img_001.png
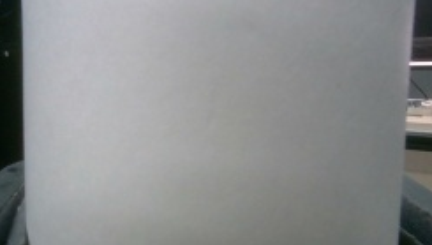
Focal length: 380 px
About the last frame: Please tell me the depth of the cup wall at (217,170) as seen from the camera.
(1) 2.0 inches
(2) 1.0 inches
1
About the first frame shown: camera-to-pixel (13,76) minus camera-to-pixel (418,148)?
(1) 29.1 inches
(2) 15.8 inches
2
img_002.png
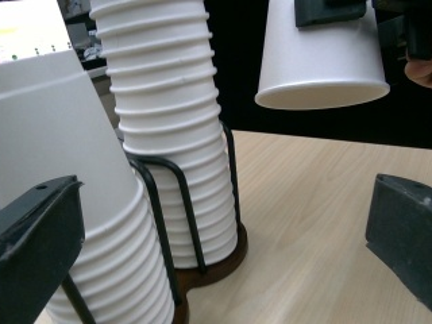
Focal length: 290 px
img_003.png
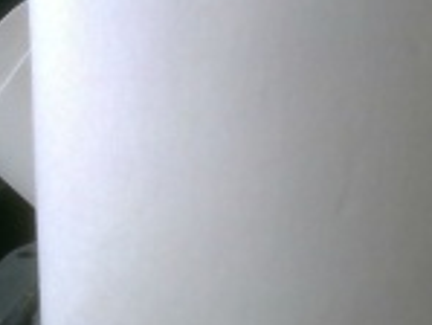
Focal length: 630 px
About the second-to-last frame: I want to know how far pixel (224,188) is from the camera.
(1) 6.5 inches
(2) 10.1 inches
2
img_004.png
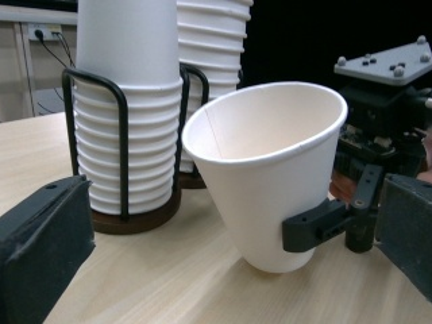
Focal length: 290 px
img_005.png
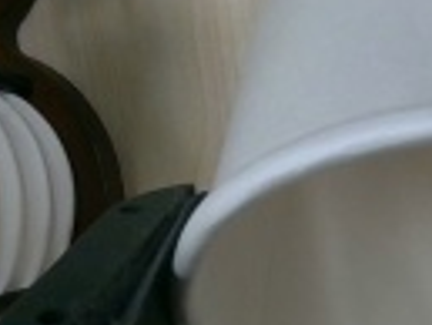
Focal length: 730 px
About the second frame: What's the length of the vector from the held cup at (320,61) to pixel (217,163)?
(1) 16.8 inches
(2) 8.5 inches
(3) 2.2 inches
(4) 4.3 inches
4
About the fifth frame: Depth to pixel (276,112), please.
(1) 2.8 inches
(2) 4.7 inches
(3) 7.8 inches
1
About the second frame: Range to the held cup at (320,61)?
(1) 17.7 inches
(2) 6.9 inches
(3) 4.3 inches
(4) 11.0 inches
2
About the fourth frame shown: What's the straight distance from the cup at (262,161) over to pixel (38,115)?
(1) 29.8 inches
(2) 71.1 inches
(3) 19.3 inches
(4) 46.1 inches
2
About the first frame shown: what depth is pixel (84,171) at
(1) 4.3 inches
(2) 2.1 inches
2
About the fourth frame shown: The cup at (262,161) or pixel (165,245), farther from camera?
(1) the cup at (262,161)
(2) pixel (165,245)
2
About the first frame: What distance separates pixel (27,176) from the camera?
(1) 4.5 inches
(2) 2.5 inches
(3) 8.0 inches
2
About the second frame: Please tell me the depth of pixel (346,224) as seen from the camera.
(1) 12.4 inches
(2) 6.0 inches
1
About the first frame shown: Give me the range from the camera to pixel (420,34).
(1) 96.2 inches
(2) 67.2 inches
2
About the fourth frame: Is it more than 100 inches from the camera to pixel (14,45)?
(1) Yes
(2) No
2
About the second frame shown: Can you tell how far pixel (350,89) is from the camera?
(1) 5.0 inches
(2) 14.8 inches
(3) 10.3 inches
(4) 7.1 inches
4
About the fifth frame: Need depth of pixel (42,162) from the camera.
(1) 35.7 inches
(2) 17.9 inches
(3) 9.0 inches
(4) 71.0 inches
3
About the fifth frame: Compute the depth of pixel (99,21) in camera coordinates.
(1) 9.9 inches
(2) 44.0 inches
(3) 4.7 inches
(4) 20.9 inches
1
